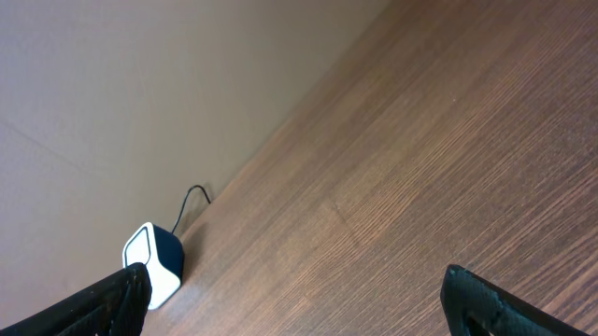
How much larger is the depth of pixel (x=310, y=164) than that of pixel (x=84, y=305)? Measure in inches. Round it. Number only.
15
Which has the larger depth value, pixel (x=228, y=99) or pixel (x=112, y=280)?
pixel (x=228, y=99)
What depth would a depth sensor at the camera report for pixel (x=276, y=247)? Measure in inches. Round it. Number only.
15
